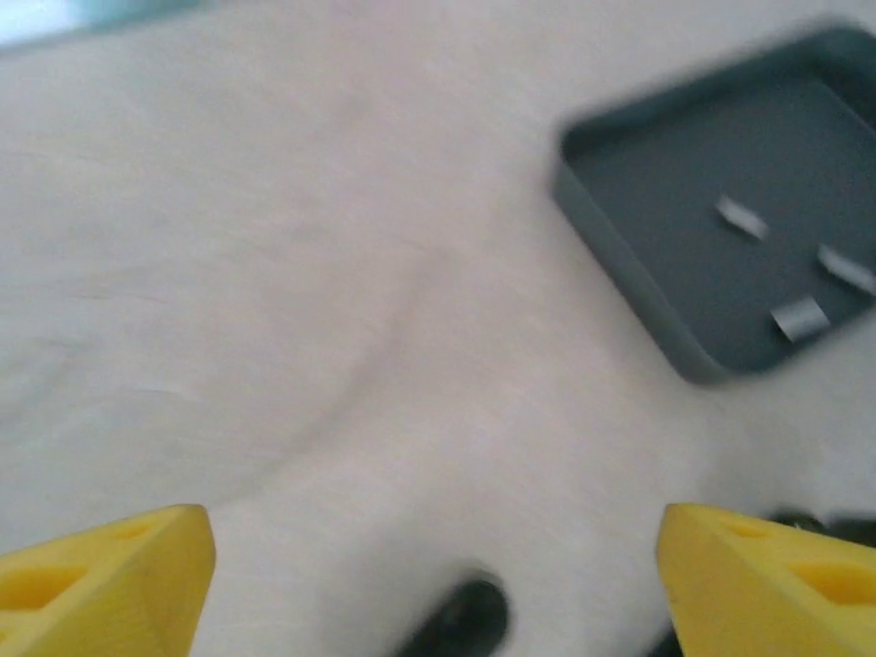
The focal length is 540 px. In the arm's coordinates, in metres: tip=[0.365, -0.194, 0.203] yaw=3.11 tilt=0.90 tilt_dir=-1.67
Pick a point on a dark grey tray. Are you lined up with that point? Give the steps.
Dark grey tray: pixel (771, 130)
Going straight down, the gripper lands at: (403, 567)
Offset right in the image: about 0.261 m
Offset up in the image: about 0.285 m
Image right, in the arm's axes = (cos(yaw), sin(yaw)) = (cos(3.11), sin(3.11)) = (-1.000, 0.032)
Image up, in the arm's axes = (-sin(yaw), cos(yaw)) = (-0.032, -1.000)
Move = offset right * image right + offset up * image up = 0.261 * (-1.000, 0.032) + 0.285 * (-0.032, -1.000) = (-0.270, -0.277) m
Goal = tip + move = (0.365, -0.194) + (-0.270, -0.277) = (0.095, -0.471) m
Distance to move = sqrt((-0.270)^2 + (-0.277)^2) = 0.387 m
Lined up (within 0.02 m)? 0.387 >= 0.02, so no
